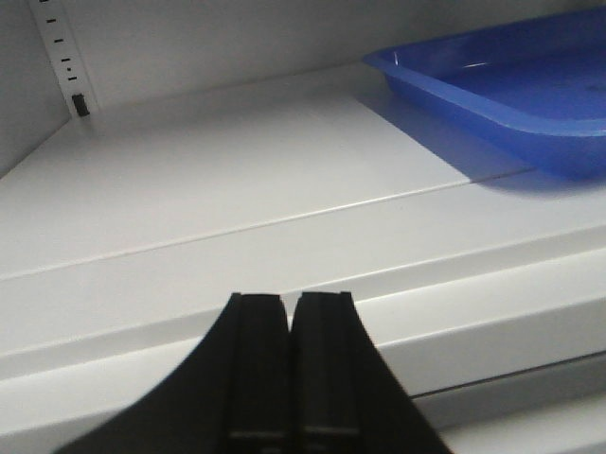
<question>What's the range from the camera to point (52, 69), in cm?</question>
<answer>~49 centimeters.</answer>
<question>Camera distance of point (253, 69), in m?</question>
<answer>~0.53 meters.</answer>
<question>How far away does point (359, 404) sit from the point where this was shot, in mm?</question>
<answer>~76 millimeters.</answer>
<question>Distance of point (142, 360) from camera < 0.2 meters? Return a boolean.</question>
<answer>True</answer>
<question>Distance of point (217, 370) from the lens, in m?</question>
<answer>~0.08 meters.</answer>
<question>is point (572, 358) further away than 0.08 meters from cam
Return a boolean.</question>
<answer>True</answer>
